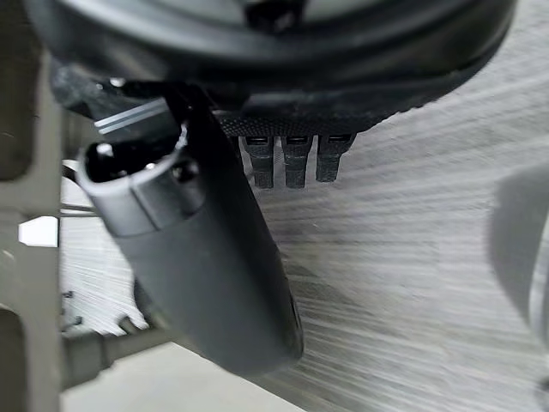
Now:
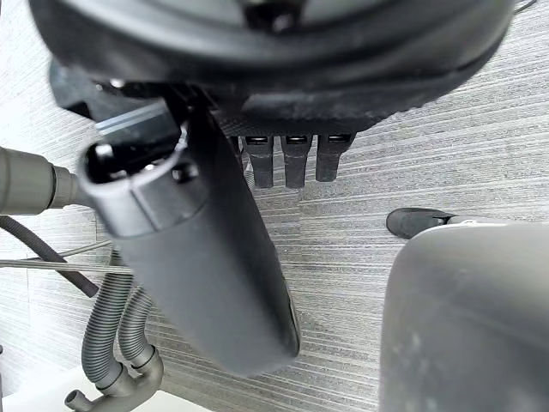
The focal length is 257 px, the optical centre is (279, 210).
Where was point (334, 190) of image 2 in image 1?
[365, 164]
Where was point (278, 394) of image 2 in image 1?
[309, 368]
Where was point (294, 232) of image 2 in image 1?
[325, 208]
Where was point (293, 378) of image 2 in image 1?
[323, 352]
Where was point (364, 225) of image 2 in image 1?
[394, 196]
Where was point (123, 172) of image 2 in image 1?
on the gripper
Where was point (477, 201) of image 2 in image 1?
[519, 162]
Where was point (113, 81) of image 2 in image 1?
on the gripper
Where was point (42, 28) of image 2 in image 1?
on the gripper
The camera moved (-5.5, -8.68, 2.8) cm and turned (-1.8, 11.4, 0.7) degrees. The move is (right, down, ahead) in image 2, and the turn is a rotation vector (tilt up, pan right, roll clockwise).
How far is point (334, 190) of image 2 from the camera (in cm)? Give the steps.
In image 1: (365, 164)
Lens distortion: small
With the camera's turn undone = (365, 164) rotated by (1.8, -11.4, -0.7) degrees = (311, 157)
Parallax in y = 157 − 190 = -33 px
Pixels from centre = 157 − 210 = -53 px
Depth = (focal length × move down − pixels from centre × move ahead) / parallax = (257 × (-8.68) − (-53) × 2.8) / (-33) = (-2230.76 − (-148.4)) / (-33) = -2082.36 / (-33) = 63.1 cm
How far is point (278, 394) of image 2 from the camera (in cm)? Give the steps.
In image 1: (309, 368)
Lens distortion: small
With the camera's turn undone = (309, 368) rotated by (1.8, -11.4, -0.7) degrees = (259, 356)
Parallax in y = 356 − 394 = -38 px
Pixels from centre = 356 − 210 = 146 px
Depth = (focal length × move down − pixels from centre × move ahead) / parallax = (257 × (-8.68) − 146 × 2.8) / (-38) = (-2230.76 − 408.8) / (-38) = -2639.56 / (-38) = 69.5 cm
